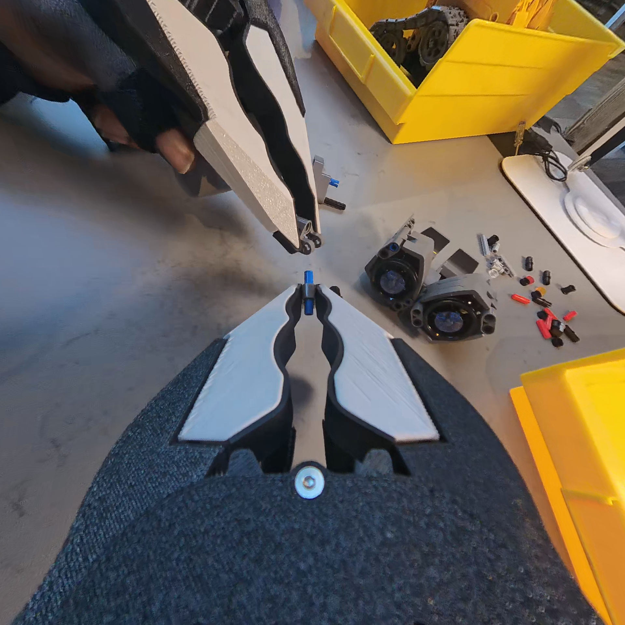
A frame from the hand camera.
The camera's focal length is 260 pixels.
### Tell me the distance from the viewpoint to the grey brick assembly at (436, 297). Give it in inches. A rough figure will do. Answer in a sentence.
The estimated depth of the grey brick assembly at (436, 297) from the camera is 7 inches.

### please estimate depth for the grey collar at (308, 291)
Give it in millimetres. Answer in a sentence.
From the lens, the grey collar at (308, 291) is about 133 millimetres away.

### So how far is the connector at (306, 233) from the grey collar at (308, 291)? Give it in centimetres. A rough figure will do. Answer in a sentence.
As the crow flies, the connector at (306, 233) to the grey collar at (308, 291) is 3 centimetres.

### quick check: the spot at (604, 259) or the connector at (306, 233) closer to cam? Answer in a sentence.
In the depth comparison of the spot at (604, 259) and the connector at (306, 233), the closer one is the connector at (306, 233).

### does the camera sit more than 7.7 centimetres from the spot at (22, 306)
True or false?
true

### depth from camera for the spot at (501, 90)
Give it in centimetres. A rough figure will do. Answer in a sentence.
The spot at (501, 90) appears at a camera distance of 27 centimetres.

